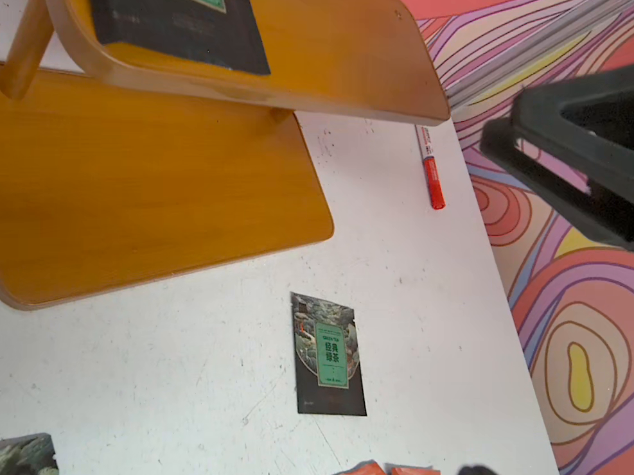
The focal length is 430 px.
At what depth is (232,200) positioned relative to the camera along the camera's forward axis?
33.1 centimetres

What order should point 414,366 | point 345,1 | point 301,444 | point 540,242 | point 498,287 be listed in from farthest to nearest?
point 540,242 → point 498,287 → point 414,366 → point 301,444 → point 345,1

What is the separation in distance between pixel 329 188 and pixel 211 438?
0.27 meters

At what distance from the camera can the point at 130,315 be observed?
0.24 metres

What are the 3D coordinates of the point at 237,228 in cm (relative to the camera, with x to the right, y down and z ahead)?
(-6.2, -0.6, 32.6)

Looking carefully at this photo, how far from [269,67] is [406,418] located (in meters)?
0.35

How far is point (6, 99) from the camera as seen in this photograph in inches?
8.63

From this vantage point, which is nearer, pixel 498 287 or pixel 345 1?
pixel 345 1

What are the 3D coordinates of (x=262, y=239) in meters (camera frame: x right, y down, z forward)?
(-0.046, 0.001, 0.345)

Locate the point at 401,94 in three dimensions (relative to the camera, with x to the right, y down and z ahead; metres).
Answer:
(0.050, -0.083, 0.283)

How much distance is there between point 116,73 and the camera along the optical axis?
127 millimetres

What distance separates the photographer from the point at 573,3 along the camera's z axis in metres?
0.79

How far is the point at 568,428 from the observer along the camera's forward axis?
73.3 centimetres

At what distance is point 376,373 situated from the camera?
0.42 m

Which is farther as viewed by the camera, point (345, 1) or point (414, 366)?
point (414, 366)

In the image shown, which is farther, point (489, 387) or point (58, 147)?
point (489, 387)

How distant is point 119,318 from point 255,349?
107 mm

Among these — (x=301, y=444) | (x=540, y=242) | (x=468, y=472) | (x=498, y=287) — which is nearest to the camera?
(x=468, y=472)

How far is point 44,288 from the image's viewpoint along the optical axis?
0.666 ft

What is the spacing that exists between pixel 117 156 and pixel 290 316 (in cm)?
17.8

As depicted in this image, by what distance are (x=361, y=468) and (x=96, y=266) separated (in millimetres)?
258

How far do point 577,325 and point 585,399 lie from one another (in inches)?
4.09

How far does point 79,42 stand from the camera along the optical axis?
0.12 metres
